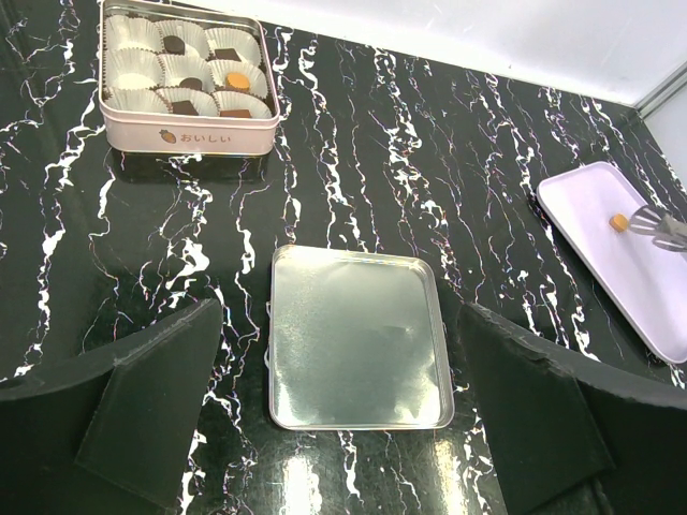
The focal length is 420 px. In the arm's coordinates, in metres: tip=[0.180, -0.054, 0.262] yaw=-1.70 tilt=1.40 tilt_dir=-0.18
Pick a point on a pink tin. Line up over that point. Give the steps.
Pink tin: at (134, 131)
Going straight down, the gripper lands at: (253, 426)
Offset right in the picture ≈ -0.158 m
Offset up in the picture ≈ 0.270 m
Picture right, in the arm's axes = (cos(yaw), sin(yaw)) = (cos(-1.70), sin(-1.70)) = (-0.129, -0.992)
Picture up, in the arm's axes = (-sin(yaw), cos(yaw)) = (0.992, -0.129)
Move = offset right · picture right + offset up · picture up = -0.158 · (-0.129, -0.992) + 0.270 · (0.992, -0.129) = (0.288, 0.122) m
Target = tip + move = (0.180, -0.054) + (0.288, 0.122) = (0.468, 0.068) m
Distance to move = √(0.288² + 0.122²) = 0.313 m
Already lined up (within 0.02 m)? 0.313 ≥ 0.02, so no
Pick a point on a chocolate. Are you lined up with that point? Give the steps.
Chocolate: at (185, 104)
Going straight down, the gripper lands at: (253, 426)
Offset right in the picture ≈ -0.121 m
Offset up in the picture ≈ 0.333 m
Picture right, in the arm's axes = (cos(yaw), sin(yaw)) = (cos(-1.70), sin(-1.70)) = (-0.129, -0.992)
Picture up, in the arm's axes = (-sin(yaw), cos(yaw)) = (0.992, -0.129)
Move = offset right · picture right + offset up · picture up = -0.121 · (-0.129, -0.992) + 0.333 · (0.992, -0.129) = (0.346, 0.077) m
Target = tip + move = (0.180, -0.054) + (0.346, 0.077) = (0.526, 0.023) m
Distance to move = √(0.346² + 0.077²) = 0.354 m
Lined up (within 0.02 m)? 0.354 ≥ 0.02, so no
